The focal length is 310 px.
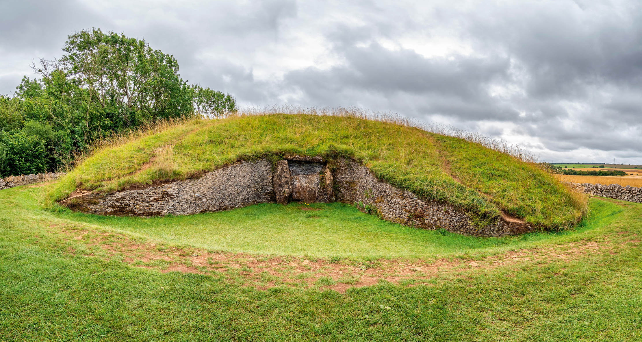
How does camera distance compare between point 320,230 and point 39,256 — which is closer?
point 39,256

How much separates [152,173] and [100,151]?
5.76 metres

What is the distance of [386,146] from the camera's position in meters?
16.9

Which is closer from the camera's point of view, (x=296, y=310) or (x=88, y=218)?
(x=296, y=310)

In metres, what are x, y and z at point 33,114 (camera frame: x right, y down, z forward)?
(-20.05, -3.95, 21.55)

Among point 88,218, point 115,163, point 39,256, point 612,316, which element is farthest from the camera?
point 115,163

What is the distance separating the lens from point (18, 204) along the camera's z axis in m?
11.5

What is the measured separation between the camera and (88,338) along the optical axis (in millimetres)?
4621

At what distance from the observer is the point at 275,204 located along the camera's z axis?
1581 cm

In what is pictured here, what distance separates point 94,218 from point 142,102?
17.6 m

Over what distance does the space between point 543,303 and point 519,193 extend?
8240 mm

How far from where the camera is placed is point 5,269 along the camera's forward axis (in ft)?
19.9

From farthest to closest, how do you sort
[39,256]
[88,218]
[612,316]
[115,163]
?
1. [115,163]
2. [88,218]
3. [39,256]
4. [612,316]

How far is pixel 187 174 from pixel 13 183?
9269 mm

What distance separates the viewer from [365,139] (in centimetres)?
1795

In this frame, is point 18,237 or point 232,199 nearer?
point 18,237

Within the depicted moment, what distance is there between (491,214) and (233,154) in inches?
468

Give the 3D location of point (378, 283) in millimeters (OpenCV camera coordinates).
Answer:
(1162, 2272, 6266)

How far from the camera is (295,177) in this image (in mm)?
16281

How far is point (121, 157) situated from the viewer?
15.0m

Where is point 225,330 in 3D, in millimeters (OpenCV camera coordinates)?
(-1489, 2486, 4836)

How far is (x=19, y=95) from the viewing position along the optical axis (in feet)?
111

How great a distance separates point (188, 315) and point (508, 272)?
6726 mm
